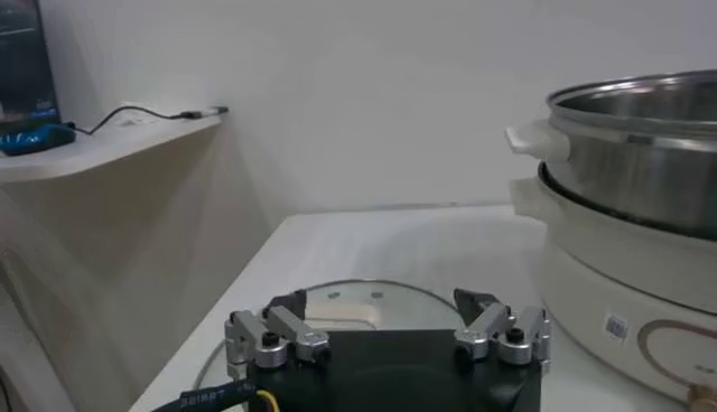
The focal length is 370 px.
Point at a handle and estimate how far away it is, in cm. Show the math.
Position in the image: (533, 138)
Edges: (508, 141), (568, 141)
Apparent size = 568 - 508 = 60 px
Actual size: about 4.9 cm
Depth = focal length * actual size / apparent size = 370 * 4.9 / 60 = 30.2 cm
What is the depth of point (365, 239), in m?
0.60
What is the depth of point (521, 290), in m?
0.44
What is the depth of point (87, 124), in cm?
73.8
